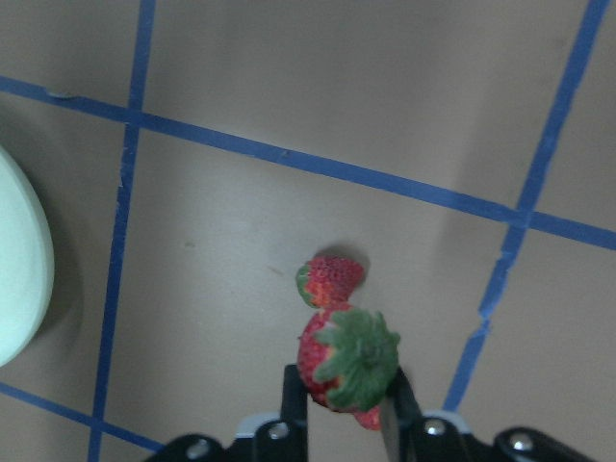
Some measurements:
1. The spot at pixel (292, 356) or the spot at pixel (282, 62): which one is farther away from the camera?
The spot at pixel (292, 356).
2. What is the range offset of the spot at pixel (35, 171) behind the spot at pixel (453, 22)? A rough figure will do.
7 cm.
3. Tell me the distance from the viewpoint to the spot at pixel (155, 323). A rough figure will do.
31 cm.
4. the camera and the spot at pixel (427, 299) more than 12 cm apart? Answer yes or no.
Yes.
